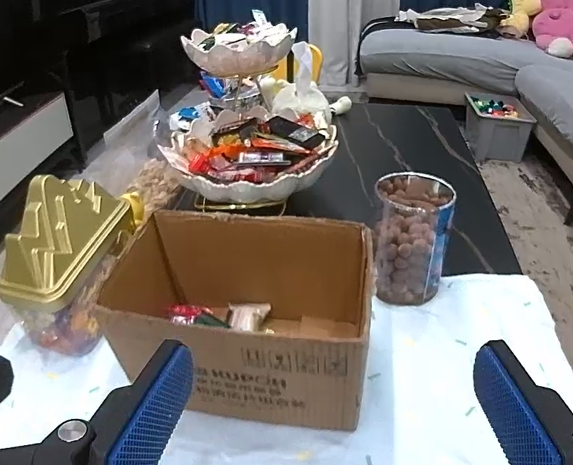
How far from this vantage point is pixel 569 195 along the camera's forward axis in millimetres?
1367

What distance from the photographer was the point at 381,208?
0.471 meters

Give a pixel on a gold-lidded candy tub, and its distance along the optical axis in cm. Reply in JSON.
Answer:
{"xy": [66, 262], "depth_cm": 44.3}

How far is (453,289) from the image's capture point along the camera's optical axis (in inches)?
20.54

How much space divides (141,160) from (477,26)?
1934 mm

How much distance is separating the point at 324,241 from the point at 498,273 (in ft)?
0.981

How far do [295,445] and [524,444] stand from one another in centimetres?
33.5

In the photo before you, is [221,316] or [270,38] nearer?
[221,316]

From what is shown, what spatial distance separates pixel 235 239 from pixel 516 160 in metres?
1.609

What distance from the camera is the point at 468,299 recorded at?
504 mm

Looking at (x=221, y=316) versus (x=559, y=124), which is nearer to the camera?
(x=221, y=316)

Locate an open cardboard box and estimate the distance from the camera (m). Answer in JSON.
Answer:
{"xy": [259, 364], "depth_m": 0.323}

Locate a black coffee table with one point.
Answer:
(415,164)

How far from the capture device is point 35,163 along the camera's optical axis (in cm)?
147.2

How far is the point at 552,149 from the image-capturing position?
4.493 ft

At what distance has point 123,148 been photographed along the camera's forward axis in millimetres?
646

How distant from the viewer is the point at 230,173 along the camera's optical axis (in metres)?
0.614

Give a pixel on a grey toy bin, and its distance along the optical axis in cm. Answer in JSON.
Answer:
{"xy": [500, 128], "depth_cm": 155.8}

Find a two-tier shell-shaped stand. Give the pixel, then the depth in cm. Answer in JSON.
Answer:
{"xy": [251, 159], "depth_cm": 60.9}

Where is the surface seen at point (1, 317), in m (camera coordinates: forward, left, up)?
(1.079, 0.894, -0.261)

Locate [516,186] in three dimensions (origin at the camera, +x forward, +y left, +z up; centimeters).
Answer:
(148.0, -89.7, 17.9)

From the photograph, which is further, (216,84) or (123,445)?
(216,84)
